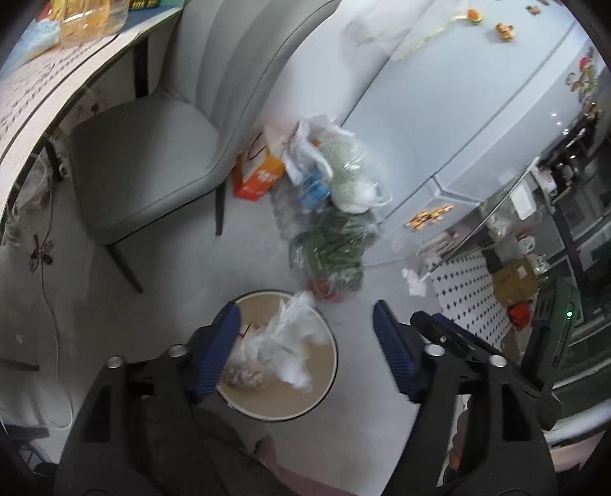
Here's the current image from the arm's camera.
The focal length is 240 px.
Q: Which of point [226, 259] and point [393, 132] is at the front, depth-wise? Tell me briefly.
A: Point [393, 132], it seems.
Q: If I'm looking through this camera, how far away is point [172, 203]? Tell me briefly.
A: Estimated at 419mm.
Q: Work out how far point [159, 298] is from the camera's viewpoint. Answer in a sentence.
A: It's 672mm away.
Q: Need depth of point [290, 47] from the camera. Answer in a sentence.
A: I'd estimate 277mm.
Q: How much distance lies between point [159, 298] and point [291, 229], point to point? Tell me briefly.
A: About 565mm apart.
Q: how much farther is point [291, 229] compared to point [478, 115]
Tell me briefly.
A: 502mm farther.
